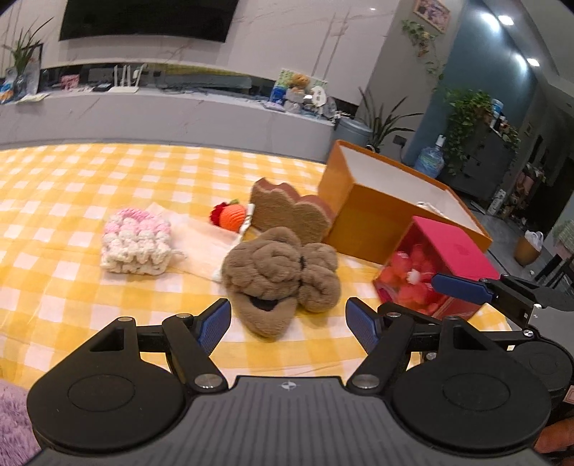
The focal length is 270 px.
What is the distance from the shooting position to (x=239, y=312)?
0.262m

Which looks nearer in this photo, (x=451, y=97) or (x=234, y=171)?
(x=234, y=171)

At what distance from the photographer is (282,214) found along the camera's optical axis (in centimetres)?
35.8

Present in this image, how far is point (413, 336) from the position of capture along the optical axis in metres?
0.087

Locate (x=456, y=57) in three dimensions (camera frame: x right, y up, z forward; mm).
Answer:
(1698, 1853, 1807)

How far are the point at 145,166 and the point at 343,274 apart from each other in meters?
0.401

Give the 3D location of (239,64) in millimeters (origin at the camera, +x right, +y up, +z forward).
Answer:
(-338, 1239, 1555)

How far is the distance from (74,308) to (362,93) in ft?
7.498

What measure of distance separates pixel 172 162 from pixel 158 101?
1252mm

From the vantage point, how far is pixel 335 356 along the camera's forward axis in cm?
26.2

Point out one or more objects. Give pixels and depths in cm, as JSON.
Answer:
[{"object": "cream cloth", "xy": [201, 240], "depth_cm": 33.5}, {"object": "yellow checked cloth", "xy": [72, 201], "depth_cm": 30.7}, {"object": "brown toast-shaped plush", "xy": [291, 215], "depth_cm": 35.4}, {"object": "red box", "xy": [434, 265], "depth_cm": 29.0}, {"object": "open orange box", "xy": [380, 222], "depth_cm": 37.2}, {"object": "orange knitted toy", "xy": [230, 217], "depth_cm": 34.8}]

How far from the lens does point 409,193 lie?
554mm

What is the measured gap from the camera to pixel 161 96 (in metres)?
1.330

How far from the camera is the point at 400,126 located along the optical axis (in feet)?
7.441

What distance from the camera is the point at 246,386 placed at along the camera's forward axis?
0.061 meters

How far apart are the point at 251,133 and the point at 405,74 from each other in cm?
152.3

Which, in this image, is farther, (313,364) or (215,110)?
(215,110)

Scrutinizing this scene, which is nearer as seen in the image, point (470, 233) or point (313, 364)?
point (313, 364)
